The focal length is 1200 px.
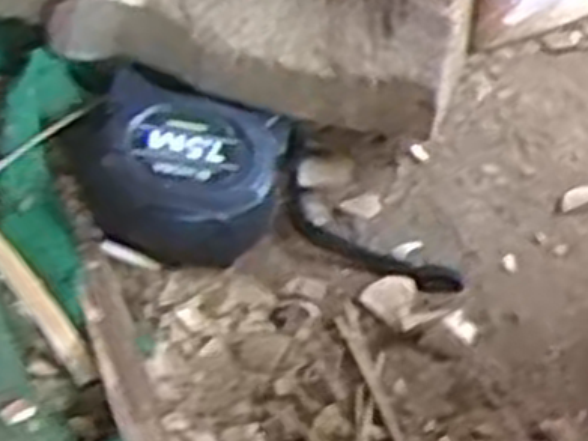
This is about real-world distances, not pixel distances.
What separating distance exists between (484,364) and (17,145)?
8.65 inches

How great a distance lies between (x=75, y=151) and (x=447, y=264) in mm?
171

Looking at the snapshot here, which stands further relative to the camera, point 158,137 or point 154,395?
point 158,137

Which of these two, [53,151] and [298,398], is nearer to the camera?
[298,398]

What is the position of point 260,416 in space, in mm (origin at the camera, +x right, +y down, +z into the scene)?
(-13, 78, 478)

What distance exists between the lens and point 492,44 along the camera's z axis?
63.9 cm

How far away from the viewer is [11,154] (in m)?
0.523

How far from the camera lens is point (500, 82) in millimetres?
626

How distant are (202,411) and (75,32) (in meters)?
0.192

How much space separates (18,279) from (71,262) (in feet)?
0.079

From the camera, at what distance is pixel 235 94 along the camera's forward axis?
557 mm

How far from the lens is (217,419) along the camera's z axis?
475 mm

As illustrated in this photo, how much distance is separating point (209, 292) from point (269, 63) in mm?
110

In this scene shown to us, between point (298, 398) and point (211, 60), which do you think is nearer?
point (298, 398)

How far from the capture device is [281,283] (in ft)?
1.725

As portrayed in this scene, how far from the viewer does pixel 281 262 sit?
53.3 centimetres

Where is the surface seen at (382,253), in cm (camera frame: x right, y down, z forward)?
(4.0, 1.5, 53.6)

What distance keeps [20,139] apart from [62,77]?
5.0cm

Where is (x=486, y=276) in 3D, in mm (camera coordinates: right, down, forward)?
(85, 24, 523)

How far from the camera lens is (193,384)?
19.13 inches

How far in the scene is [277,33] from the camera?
0.558 m
